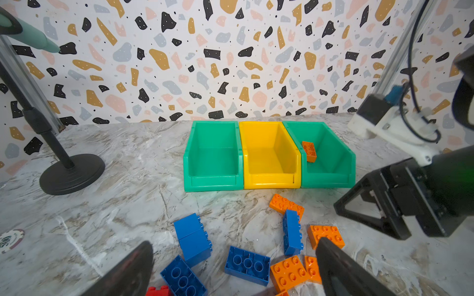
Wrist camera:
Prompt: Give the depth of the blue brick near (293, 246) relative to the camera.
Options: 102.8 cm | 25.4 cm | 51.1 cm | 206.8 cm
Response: 25.4 cm

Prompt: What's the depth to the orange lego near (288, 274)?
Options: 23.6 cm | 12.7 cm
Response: 23.6 cm

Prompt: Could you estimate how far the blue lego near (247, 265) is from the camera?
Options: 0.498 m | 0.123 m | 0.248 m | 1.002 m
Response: 0.248 m

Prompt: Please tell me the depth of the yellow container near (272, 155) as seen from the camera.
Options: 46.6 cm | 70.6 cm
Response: 46.6 cm

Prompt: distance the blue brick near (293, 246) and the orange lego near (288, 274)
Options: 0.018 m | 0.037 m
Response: 0.037 m

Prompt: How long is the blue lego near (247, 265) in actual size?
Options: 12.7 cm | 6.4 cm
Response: 6.4 cm

